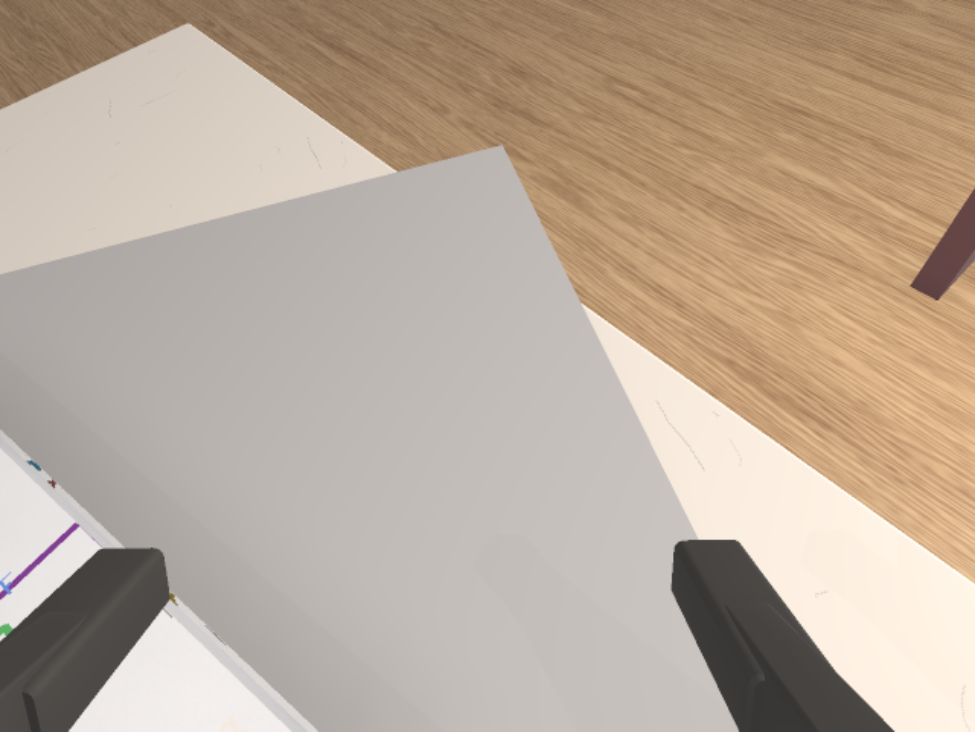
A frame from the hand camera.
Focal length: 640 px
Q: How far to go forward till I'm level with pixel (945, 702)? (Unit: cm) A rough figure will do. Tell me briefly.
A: Something like 4cm.
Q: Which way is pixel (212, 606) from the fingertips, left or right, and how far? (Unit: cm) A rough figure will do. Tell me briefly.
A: About 7cm to the left, I think.
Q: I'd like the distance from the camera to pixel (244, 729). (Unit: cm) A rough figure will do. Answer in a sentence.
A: It's 14cm away.
